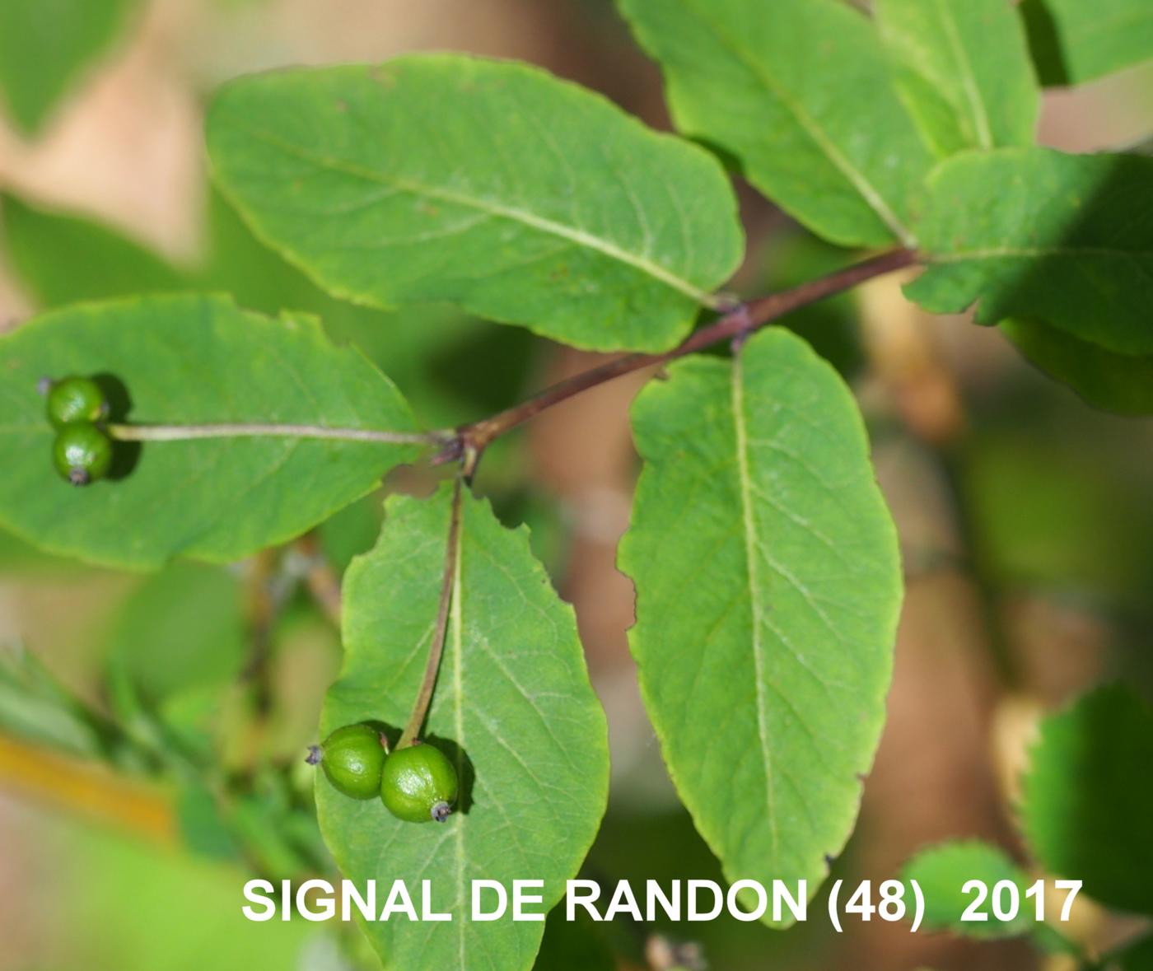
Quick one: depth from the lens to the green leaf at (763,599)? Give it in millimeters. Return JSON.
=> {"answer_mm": 147}
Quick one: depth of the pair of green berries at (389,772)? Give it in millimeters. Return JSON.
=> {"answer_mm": 140}
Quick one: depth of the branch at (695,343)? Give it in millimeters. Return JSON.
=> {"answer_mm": 161}
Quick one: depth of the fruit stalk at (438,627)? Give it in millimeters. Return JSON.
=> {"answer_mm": 148}
